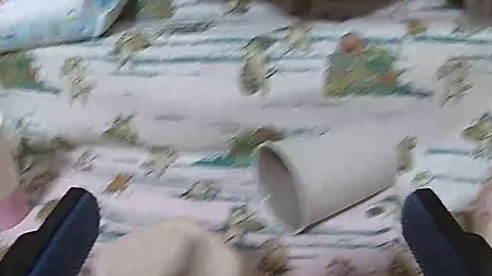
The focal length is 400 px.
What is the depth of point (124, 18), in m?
0.467
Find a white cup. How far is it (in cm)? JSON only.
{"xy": [310, 179], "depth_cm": 29.1}
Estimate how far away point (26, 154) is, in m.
0.453
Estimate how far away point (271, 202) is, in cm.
35.4
